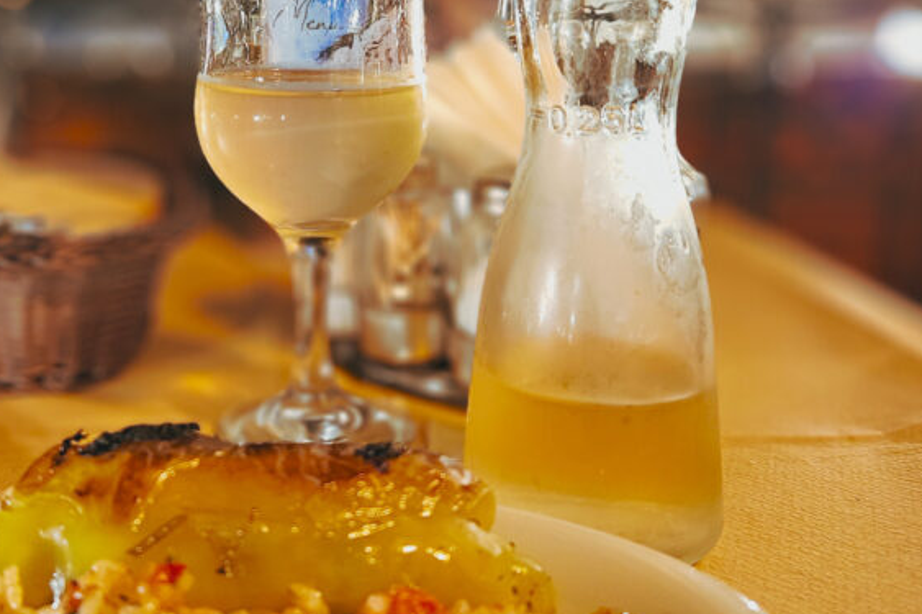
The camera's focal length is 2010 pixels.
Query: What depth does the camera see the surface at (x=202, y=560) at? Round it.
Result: The depth is 45 cm.
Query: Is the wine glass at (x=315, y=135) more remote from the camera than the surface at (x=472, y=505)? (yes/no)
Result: yes
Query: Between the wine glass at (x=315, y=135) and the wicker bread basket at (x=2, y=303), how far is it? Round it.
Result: Somewhere around 14 cm.
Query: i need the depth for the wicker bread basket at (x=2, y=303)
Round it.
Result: That's 67 cm.
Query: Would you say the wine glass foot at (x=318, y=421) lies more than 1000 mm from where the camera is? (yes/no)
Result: no
